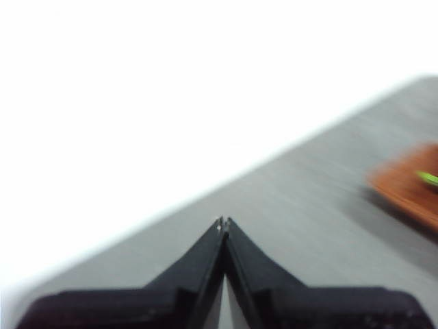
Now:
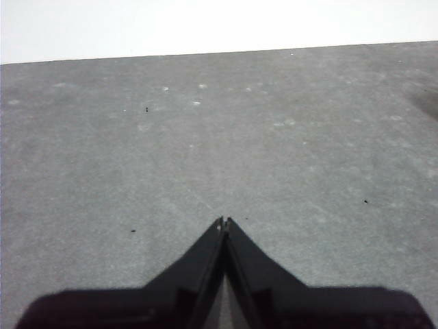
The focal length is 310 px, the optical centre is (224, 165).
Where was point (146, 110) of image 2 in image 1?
hidden
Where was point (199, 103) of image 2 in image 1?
hidden
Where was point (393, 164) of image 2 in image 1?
hidden
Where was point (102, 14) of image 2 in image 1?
[75, 215]
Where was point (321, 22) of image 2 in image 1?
[245, 141]
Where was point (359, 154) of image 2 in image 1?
hidden
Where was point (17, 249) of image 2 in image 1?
out of view
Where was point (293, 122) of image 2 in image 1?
hidden
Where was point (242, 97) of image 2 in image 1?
hidden
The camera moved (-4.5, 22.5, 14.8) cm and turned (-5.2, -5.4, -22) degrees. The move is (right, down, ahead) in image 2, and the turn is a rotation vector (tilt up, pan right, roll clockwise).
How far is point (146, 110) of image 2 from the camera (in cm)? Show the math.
Match in image 1: hidden, so can't triangulate
Depth by eye: about 46.9 cm
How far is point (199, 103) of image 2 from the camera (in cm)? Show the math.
Match in image 1: hidden, so can't triangulate
Depth by eye: about 48.8 cm
